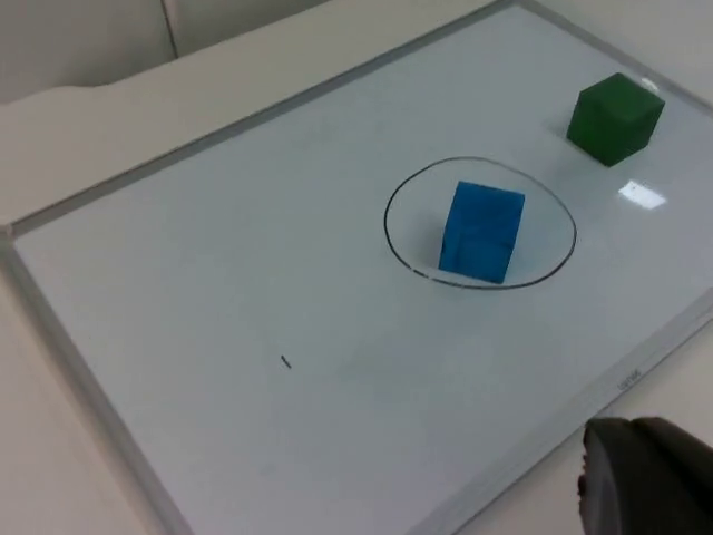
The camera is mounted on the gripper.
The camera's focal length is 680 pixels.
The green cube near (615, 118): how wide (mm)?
Probably around 73 mm.

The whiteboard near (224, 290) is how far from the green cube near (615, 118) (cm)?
Straight line: 33.6 cm.

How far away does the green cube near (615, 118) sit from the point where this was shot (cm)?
It's 55.0 cm away.

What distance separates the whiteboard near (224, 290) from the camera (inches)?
Approximately 19.6 in.

